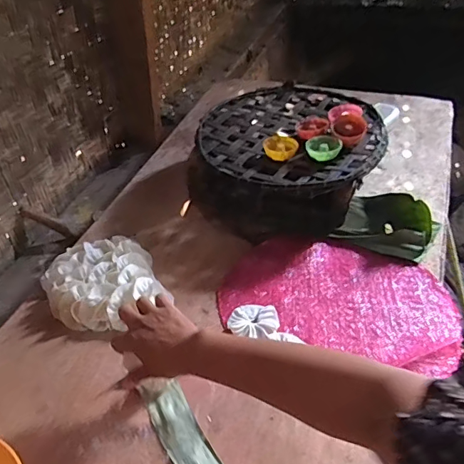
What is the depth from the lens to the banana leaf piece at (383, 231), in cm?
84.1
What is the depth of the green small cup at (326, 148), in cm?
83.8
